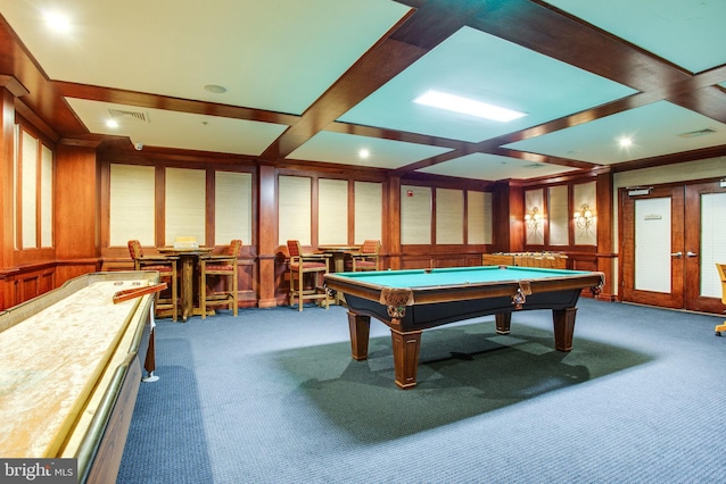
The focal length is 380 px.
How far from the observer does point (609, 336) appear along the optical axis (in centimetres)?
476

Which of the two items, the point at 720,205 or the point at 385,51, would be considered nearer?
the point at 385,51

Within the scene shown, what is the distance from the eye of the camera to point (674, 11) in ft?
8.24

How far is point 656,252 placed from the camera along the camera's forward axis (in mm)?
7002

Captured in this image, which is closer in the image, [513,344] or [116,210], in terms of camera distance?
[513,344]

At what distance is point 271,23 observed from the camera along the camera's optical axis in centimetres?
274

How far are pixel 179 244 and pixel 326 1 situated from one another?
16.1 feet

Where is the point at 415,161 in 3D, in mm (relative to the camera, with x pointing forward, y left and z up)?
(7396, -1032, 1562)

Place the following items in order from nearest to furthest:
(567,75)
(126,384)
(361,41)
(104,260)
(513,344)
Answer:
(126,384), (361,41), (567,75), (513,344), (104,260)

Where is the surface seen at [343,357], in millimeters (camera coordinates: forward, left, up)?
(3930, 204, -1193)

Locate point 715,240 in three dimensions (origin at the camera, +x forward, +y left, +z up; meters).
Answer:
(6.22, -5.76, 0.03)

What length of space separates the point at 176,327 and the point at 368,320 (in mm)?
3046

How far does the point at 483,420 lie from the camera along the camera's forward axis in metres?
2.58

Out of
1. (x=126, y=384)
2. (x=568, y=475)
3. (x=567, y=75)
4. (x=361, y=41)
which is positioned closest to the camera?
(x=126, y=384)

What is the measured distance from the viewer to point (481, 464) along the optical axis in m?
2.07

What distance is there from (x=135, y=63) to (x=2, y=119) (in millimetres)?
1454

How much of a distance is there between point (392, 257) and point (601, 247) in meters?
4.28

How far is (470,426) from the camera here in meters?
2.50

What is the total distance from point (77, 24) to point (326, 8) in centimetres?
178

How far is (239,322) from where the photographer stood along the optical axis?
18.7ft

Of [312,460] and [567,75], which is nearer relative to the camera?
[312,460]

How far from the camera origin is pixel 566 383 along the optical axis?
3.23 metres

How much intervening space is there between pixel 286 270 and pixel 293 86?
414cm
